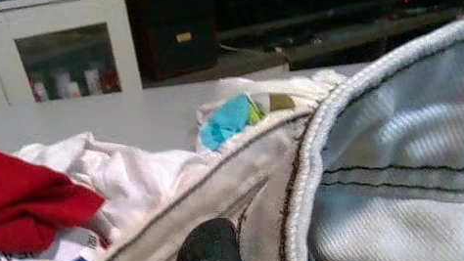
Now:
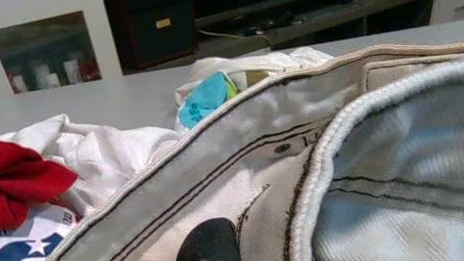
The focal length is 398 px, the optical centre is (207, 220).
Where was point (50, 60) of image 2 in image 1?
[71, 68]
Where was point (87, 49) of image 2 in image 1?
[108, 59]
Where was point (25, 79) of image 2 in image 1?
[47, 86]
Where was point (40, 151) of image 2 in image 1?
[66, 169]
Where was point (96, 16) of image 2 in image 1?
[119, 27]
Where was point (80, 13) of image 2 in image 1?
[104, 24]
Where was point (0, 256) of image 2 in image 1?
out of view
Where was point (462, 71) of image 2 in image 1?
moved
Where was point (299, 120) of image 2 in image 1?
hidden
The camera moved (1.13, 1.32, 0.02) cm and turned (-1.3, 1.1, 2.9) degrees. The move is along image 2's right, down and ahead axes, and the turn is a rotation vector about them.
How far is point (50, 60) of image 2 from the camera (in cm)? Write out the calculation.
Match in image 1: (71, 68)
Lens distortion: small
Without the rotation = (71, 68) rotated by (1.3, -1.1, -2.9) degrees = (53, 64)
Disparity in y = 64 - 60 = 4 px, too small to triangulate
Depth by eye ≈ 104.5 cm
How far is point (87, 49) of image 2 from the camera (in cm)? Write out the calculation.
Match in image 1: (108, 59)
Lens distortion: small
Without the rotation = (108, 59) rotated by (1.3, -1.1, -2.9) degrees = (90, 53)
Disparity in y = 53 - 49 = 4 px, too small to triangulate
Depth by eye ≈ 107.8 cm
